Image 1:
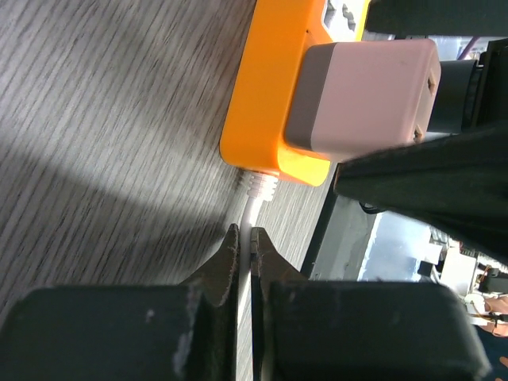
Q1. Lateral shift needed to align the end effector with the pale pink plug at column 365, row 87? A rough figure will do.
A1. 4cm right

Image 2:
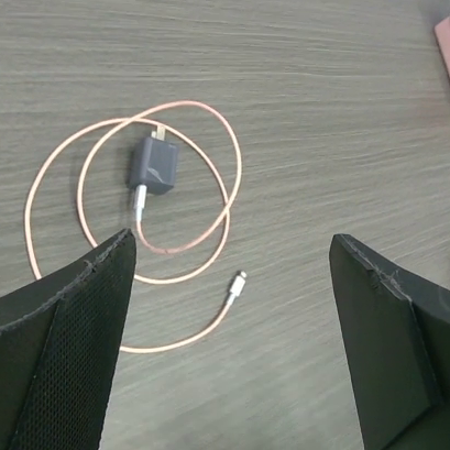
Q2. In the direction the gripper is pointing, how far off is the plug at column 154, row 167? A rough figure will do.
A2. 13cm

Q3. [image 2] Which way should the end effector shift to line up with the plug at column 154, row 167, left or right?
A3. left

